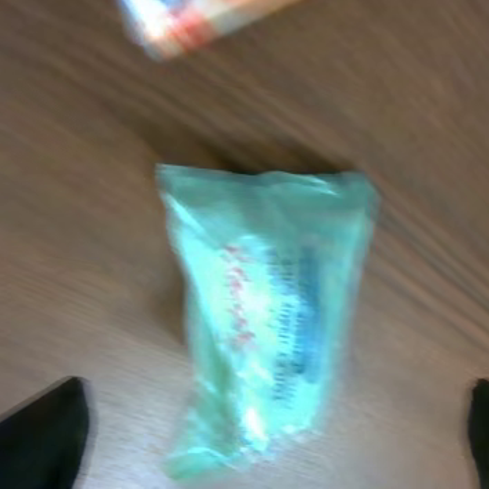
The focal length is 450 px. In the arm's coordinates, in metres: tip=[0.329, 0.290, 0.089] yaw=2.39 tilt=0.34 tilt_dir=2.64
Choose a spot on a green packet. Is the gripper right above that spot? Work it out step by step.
Green packet: pixel (271, 228)
Going straight down, the gripper lands at: (210, 276)
Offset right in the picture ≈ 0.023 m
Offset up in the picture ≈ 0.015 m
Picture right, in the arm's axes = (cos(yaw), sin(yaw)) = (cos(2.39), sin(2.39)) = (-0.731, 0.683)
Picture up, in the arm's axes = (-sin(yaw), cos(yaw)) = (-0.683, -0.731)
Move = offset right × picture right + offset up × picture up = 0.023 × (-0.731, 0.683) + 0.015 × (-0.683, -0.731) = (-0.027, 0.005) m
Goal = tip + move = (0.329, 0.290) + (-0.027, 0.005) = (0.302, 0.295) m
Distance to move = √((-0.027)² + 0.005²) = 0.027 m
Lined up (within 0.02 m)? 0.027 ≥ 0.02, so no
